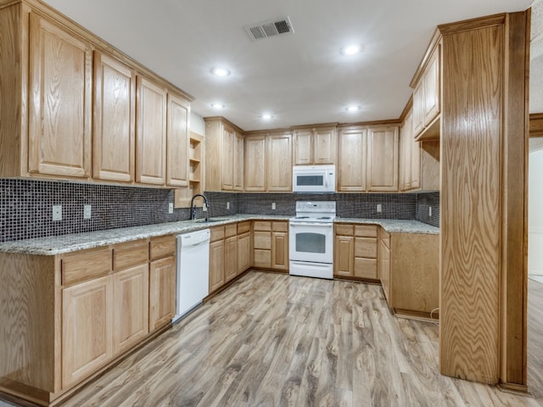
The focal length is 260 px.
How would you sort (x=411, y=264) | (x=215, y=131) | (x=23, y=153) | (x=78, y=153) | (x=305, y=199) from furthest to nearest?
(x=305, y=199) → (x=215, y=131) → (x=411, y=264) → (x=78, y=153) → (x=23, y=153)

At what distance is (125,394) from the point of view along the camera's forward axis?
1635 millimetres

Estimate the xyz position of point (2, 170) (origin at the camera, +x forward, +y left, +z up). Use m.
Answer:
(1.57, 1.61, 0.20)

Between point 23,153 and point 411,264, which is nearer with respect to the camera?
point 23,153

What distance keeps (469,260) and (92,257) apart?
2.51m

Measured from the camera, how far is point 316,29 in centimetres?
184

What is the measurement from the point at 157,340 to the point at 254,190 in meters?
2.88

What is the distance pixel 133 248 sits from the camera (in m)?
2.03

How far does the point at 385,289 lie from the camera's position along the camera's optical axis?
3.21 meters

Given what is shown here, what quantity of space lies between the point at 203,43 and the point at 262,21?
1.75 ft

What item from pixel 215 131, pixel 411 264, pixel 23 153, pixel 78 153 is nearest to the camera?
pixel 23 153

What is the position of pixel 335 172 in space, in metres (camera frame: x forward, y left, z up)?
(4.23, -1.04, 0.50)

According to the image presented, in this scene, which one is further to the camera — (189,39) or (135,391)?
(189,39)

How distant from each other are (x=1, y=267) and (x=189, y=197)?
223 cm

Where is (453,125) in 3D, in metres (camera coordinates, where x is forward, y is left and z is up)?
(1.79, -1.25, 0.53)

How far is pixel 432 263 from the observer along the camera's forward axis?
8.59 feet

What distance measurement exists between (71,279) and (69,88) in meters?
1.27

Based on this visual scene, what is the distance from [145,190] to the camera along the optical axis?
2.91 m

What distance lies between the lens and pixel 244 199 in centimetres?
515

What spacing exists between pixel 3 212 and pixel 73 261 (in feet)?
2.04

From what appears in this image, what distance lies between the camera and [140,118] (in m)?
2.39

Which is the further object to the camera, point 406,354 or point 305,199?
point 305,199

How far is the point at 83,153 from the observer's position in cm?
189
